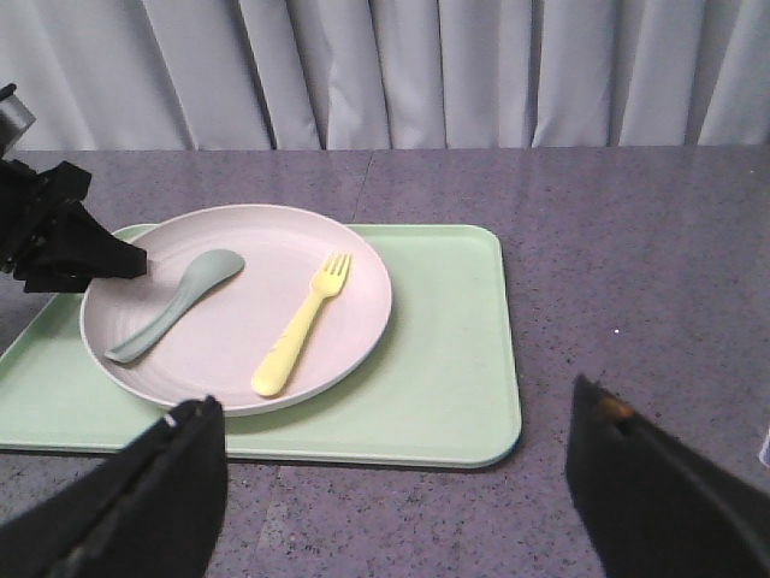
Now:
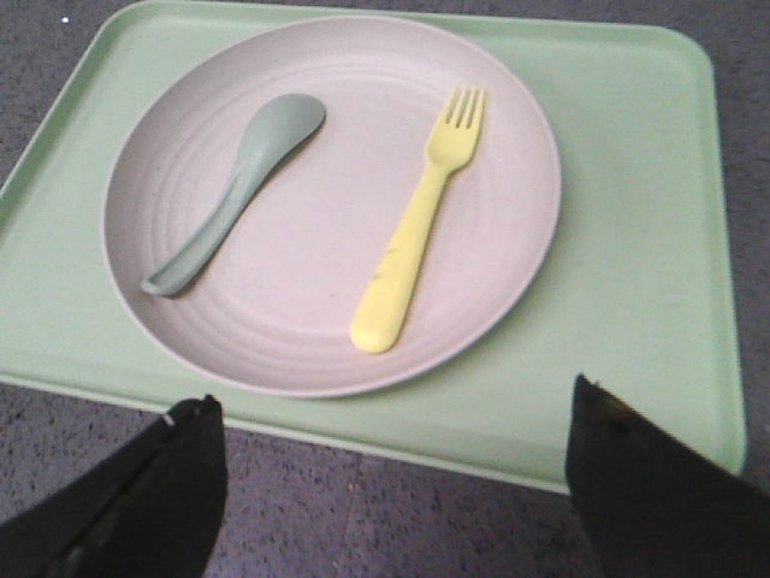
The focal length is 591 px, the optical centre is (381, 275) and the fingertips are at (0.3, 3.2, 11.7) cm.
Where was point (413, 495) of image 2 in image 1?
[315, 485]
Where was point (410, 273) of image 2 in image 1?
[296, 349]
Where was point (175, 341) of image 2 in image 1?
[133, 388]
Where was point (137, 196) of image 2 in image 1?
[105, 304]
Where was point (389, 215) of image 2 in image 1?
[283, 320]
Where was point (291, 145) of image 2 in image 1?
[219, 279]
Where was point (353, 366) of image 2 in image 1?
[253, 406]
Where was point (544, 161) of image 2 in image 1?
[383, 291]
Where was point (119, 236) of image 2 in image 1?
[92, 325]
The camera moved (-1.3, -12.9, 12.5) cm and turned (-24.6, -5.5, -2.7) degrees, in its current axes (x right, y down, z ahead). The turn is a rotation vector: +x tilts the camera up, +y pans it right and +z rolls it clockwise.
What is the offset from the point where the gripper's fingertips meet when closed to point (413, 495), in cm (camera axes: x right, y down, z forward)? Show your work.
In image 1: (315, 485)
Lens distortion: small
With the camera's turn undone = (315, 485) rotated by (24.6, 5.5, 2.7) degrees = (371, 221)
Disparity in y = 221 − 495 = -274 px
Pixels from centre = 221 − 275 = -54 px
Depth = (focal length × move down − pixels from centre × move ahead) / disparity = (591 × (-12.9) − (-54) × 12.5) / (-274) = (-7623.9 − (-675)) / (-274) = -6948.9 / (-274) = 25.4 cm
Right of the camera = (x − centre x) × depth / focal length = (413 − 381) × 25.4 / 591 = 1.4 cm
Down from the camera = (y − centre y) × depth / focal length = (495 − 275) × 25.4 / 591 = 9.5 cm
From the fingertips = (right, down, depth) − fingertips = (1.4, 9.5, 25.4) − (0.3, 3.2, 11.7) = (1.1, 6.3, 13.7) cm
Between the fingers? no
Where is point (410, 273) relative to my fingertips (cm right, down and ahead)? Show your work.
In image 1: (296, 349)
Lens distortion: small
With the camera's turn undone = (296, 349) rotated by (24.6, 5.5, 2.7) degrees = (355, 87)
Disparity in y = 87 − 273 = -186 px
Pixels from centre = 87 − 275 = -188 px
Depth = (focal length × move down − pixels from centre × move ahead) / disparity = (591 × (-12.9) − (-188) × 12.5) / (-186) = (-7623.9 − (-2350)) / (-186) = -5273.9 / (-186) = 28.4 cm
Right of the camera = (x − centre x) × depth / focal length = (410 − 381) × 28.4 / 591 = 1.4 cm
Down from the camera = (y − centre y) × depth / focal length = (273 − 275) × 28.4 / 591 = -0.1 cm
From the fingertips = (right, down, depth) − fingertips = (1.4, -0.1, 28.4) − (0.3, 3.2, 11.7) = (1.1, -3.3, 16.7) cm
Between the fingers? no
